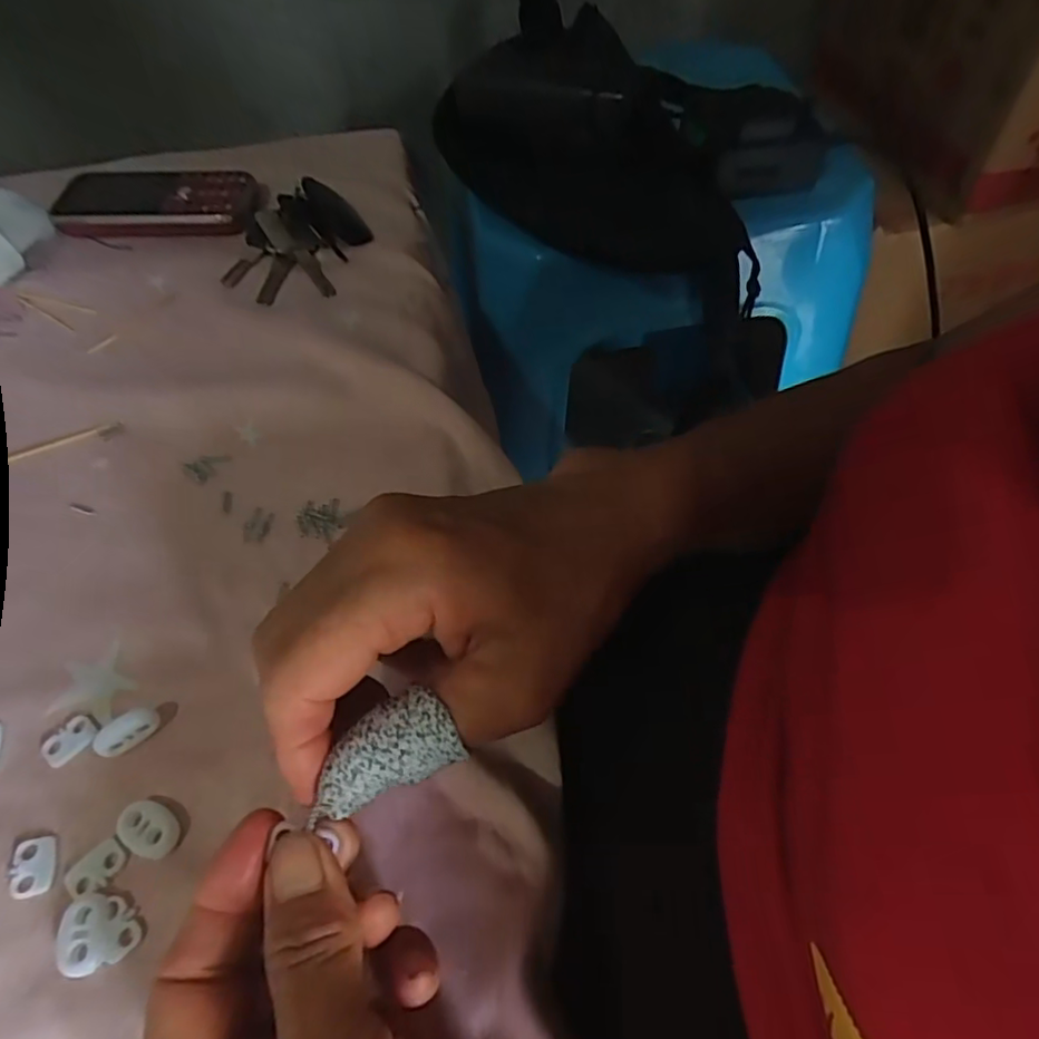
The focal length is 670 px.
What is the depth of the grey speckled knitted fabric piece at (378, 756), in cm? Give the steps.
Edges: (307, 822), (463, 743)
Physical size parallel to the image plane ≈ 4.8 cm
Size in the image = √((463 - 307)² + (822 - 743)²) = 175 px
Depth = focal length · physical size / size in the image = 670 · 4.8 / 175 = 18.4 cm
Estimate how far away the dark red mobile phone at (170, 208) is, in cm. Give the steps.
Edges: (53, 204), (263, 204)
Physical size parallel to the image plane ≈ 13.5 cm
Size in the image = 263 - 53 = 210 px
Depth = focal length · physical size / size in the image = 670 · 13.5 / 210 = 43.1 cm
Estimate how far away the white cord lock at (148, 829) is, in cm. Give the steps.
Edges: (115, 829), (181, 829)
Physical size parallel to the image plane ≈ 2.3 cm
Size in the image = 181 - 115 = 66 px
Depth = focal length · physical size / size in the image = 670 · 2.3 / 66 = 23.3 cm
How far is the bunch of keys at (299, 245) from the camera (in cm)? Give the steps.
Edges: (336, 191), (259, 304)
Physical size parallel to the image plane ≈ 8.2 cm
Size in the image = √((336 - 259)² + (304 - 191)²) = 137 px
Depth = focal length · physical size / size in the image = 670 · 8.2 / 137 = 40.1 cm
